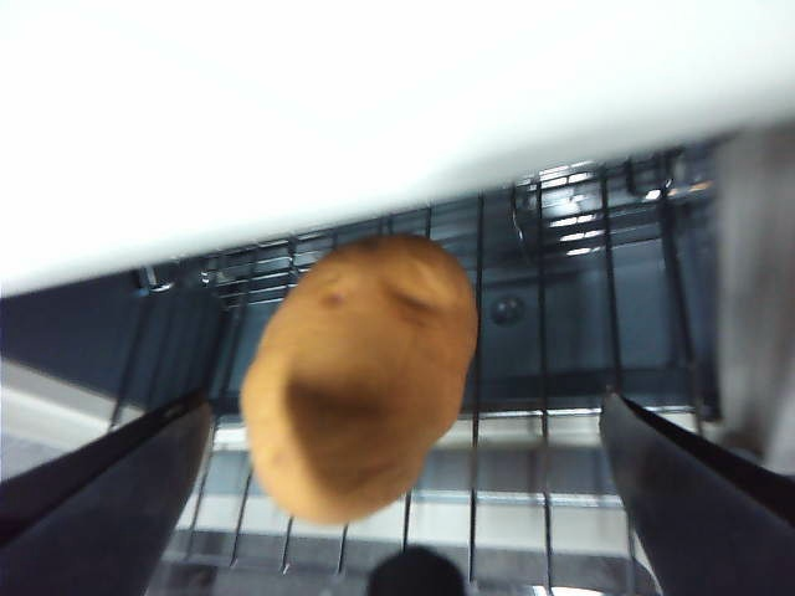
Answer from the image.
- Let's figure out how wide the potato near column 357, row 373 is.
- 6.1 cm
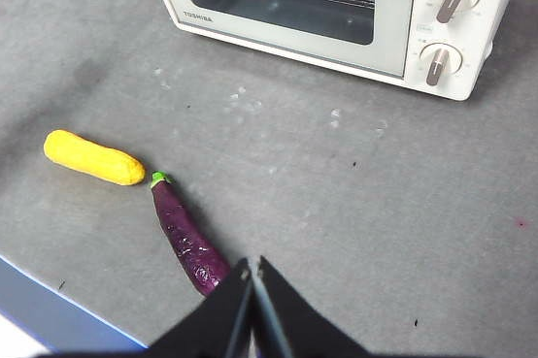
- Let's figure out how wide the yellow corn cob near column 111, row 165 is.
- 3.6 cm
